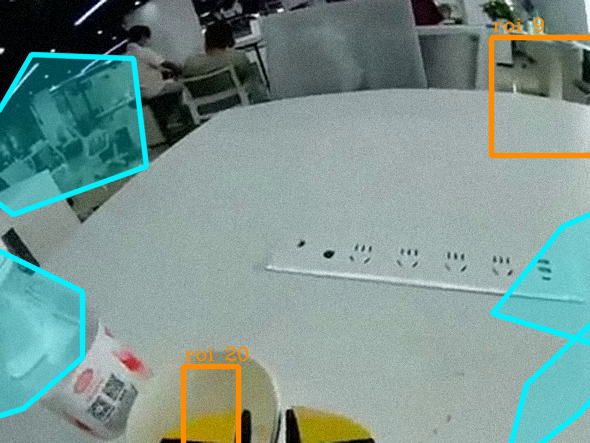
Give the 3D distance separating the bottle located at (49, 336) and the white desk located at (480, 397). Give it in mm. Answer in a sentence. It's about 249 mm.
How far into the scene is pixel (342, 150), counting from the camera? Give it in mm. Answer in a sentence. I'd estimate 500 mm.
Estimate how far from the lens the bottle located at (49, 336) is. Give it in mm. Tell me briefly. Close to 105 mm.
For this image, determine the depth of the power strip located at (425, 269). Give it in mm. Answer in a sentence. I'd say 267 mm.
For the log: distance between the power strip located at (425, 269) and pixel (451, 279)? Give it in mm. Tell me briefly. Roughly 26 mm.
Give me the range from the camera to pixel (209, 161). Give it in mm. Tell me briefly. Approximately 605 mm.
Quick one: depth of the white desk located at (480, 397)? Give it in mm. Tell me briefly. Somewhere near 164 mm.
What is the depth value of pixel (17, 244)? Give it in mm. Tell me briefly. 1375 mm.
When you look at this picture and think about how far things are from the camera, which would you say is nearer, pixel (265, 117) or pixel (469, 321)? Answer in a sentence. That's pixel (469, 321).
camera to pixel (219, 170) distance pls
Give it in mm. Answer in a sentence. The depth is 550 mm.
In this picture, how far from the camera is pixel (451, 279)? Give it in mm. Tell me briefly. 250 mm or so.
